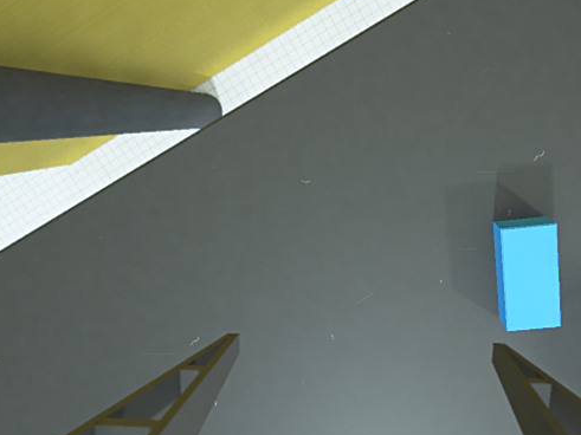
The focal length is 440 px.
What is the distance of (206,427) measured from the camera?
32.4 cm

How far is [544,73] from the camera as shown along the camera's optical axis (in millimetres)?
228

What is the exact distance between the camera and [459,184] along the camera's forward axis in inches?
9.91

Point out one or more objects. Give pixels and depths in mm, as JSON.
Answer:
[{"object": "block", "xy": [527, 273], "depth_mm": 238}]

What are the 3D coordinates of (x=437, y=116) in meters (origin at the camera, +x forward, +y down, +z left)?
(0.245, -0.060, -0.087)

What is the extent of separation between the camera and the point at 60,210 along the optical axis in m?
1.322

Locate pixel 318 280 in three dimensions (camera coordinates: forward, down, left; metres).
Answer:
(0.283, 0.040, -0.020)

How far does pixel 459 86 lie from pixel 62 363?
31.8 cm

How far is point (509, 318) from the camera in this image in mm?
246

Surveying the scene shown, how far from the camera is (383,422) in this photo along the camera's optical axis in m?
0.297

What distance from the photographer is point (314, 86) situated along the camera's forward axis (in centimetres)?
25.6

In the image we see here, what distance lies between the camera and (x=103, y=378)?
1.081ft
